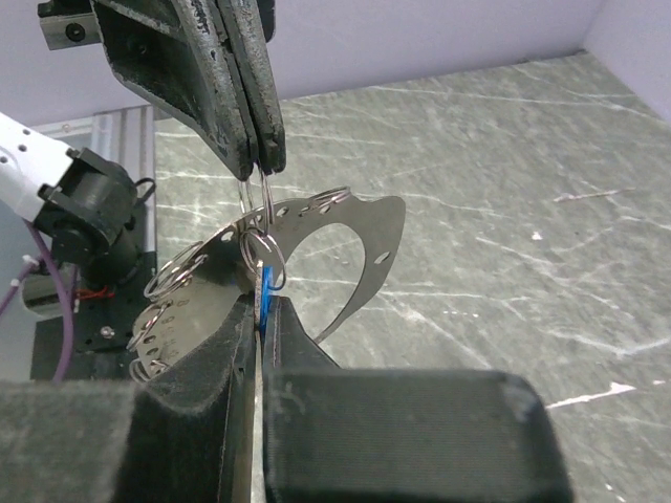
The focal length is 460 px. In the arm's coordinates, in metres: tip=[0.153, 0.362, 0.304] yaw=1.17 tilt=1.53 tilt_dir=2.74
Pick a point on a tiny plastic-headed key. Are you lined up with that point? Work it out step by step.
Tiny plastic-headed key: pixel (264, 288)
Where the gripper would land, going straight down: (267, 306)
Gap right in the picture: about 0.000 m
Gap up in the picture: about 0.000 m
Picture right, in the arm's axes = (cos(yaw), sin(yaw)) = (cos(1.17), sin(1.17)) = (0.390, 0.921)
Picture up, in the arm's axes = (-sin(yaw), cos(yaw)) = (-0.921, 0.390)
Move = gap right * picture right + gap up * picture up = 0.000 * (0.390, 0.921) + 0.000 * (-0.921, 0.390) = (0.000, 0.000) m
Goal = tip + move = (0.153, 0.362) + (0.000, 0.000) = (0.153, 0.362) m
Distance to move = sqrt(0.000^2 + 0.000^2) = 0.000 m
Lined up (within 0.02 m)? 0.000 < 0.02, so yes
